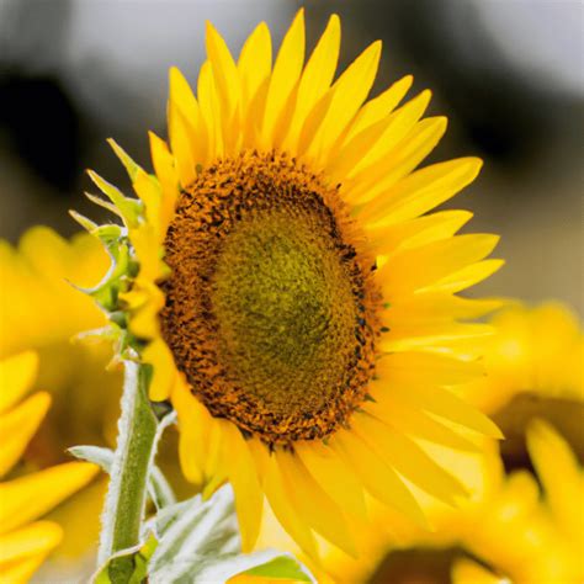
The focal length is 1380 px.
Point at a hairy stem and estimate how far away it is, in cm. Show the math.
Location: (129, 467)
Edges: (120, 568), (142, 366)
Size in pixels = √((142 - 120)² + (568 - 366)²) = 203 px
Actual size ≈ 6.6 cm
Distance from the camera = focal length · actual size / size in pixels = 1380 · 6.6 / 203 = 44.9 cm
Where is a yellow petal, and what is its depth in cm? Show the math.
Location: (314, 79)
Edges: (287, 149), (338, 17)
Size in pixels = √((338 - 287)² + (149 - 17)²) = 142 px
Actual size ≈ 5.0 cm
Distance from the camera = focal length · actual size / size in pixels = 1380 · 5.0 / 142 = 48.6 cm
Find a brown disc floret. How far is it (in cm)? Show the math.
Location: (270, 300)
Edges: (240, 154), (300, 438)
Size in pixels = √((300 - 240)² + (438 - 154)²) = 290 px
Actual size ≈ 10.2 cm
Distance from the camera = focal length · actual size / size in pixels = 1380 · 10.2 / 290 = 48.5 cm
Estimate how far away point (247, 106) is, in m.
0.483
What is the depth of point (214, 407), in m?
0.473
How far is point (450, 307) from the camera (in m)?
0.522
